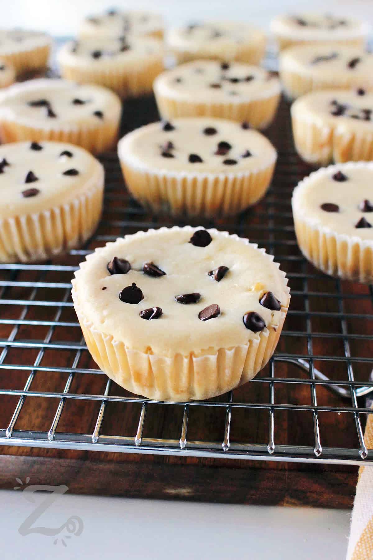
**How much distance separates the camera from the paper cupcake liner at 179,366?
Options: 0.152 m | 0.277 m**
0.277 m

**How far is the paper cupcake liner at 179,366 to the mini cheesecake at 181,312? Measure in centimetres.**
2.0 cm

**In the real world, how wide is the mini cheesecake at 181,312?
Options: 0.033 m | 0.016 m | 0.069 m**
0.069 m

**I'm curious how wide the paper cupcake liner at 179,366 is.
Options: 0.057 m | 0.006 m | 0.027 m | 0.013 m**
0.057 m

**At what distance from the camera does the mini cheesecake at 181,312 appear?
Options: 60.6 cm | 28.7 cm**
28.7 cm

